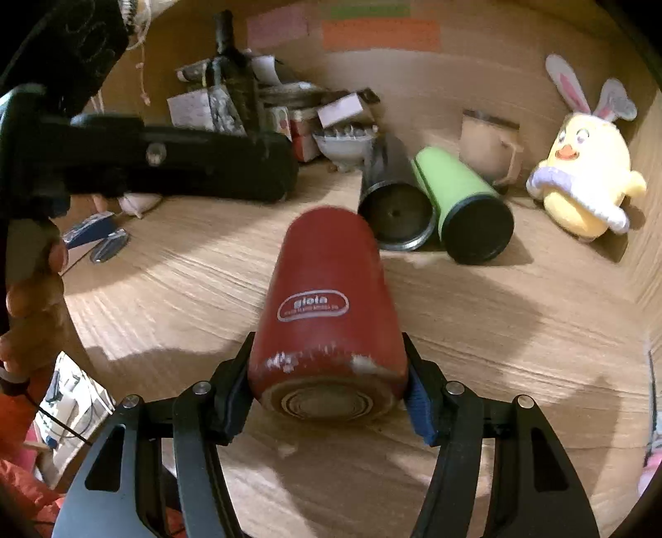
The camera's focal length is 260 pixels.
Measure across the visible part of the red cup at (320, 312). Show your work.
Actual size ≈ 5.4 cm
Opposite edges: (266, 298), (401, 334)
Apparent size = √((401 − 266)² + (334 − 298)²) = 140 px
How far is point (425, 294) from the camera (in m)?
0.174
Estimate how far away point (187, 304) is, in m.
0.179
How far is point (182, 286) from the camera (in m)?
0.196
